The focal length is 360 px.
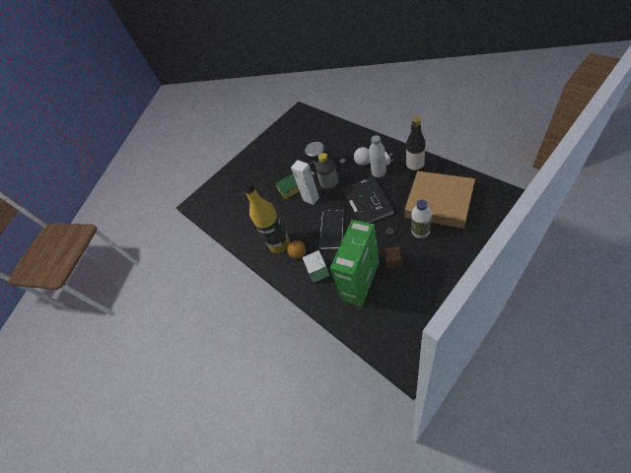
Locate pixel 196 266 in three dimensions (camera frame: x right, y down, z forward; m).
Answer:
(-0.815, 0.206, 2.445)

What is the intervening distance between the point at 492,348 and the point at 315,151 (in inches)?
52.07

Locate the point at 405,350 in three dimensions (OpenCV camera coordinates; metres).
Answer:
(0.238, 0.301, 0.942)

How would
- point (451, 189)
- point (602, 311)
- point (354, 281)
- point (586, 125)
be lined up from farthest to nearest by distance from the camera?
point (602, 311) → point (451, 189) → point (354, 281) → point (586, 125)

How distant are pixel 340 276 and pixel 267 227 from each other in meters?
0.298

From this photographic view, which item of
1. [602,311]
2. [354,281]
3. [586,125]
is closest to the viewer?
[586,125]

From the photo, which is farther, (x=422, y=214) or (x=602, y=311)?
(x=602, y=311)

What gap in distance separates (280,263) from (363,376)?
0.971 meters

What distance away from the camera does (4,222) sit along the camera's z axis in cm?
207.4

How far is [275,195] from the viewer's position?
1.352m

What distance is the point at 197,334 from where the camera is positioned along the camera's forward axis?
215.6cm

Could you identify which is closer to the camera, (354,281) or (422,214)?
(354,281)

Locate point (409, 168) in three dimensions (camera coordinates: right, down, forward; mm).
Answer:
(326, -234, 1234)

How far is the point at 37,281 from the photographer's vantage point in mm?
2044

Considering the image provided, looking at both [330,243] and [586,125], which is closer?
[586,125]

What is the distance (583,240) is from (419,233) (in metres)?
1.454

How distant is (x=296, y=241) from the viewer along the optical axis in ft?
3.764

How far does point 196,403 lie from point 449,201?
65.97 inches

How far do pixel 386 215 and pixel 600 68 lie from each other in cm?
158.1

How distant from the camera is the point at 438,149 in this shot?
2.570 metres

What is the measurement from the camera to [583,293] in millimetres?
1821

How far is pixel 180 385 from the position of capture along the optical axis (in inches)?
78.79

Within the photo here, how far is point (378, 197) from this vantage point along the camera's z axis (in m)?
1.219
